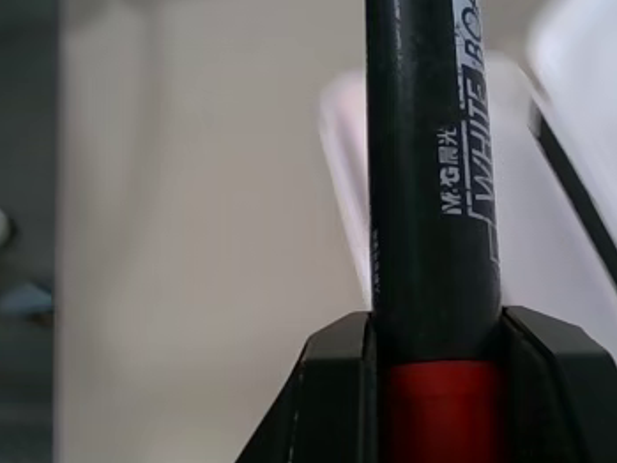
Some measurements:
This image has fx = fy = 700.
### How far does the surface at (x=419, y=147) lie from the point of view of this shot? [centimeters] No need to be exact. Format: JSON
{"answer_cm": 10}

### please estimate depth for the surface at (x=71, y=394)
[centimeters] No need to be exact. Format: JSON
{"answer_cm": 25}

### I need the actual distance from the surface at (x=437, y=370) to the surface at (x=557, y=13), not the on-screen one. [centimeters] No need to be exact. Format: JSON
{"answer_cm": 26}

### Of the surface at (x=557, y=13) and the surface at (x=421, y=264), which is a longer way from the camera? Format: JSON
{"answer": "surface at (x=557, y=13)"}

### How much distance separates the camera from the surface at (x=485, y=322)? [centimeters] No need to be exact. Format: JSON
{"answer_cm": 9}

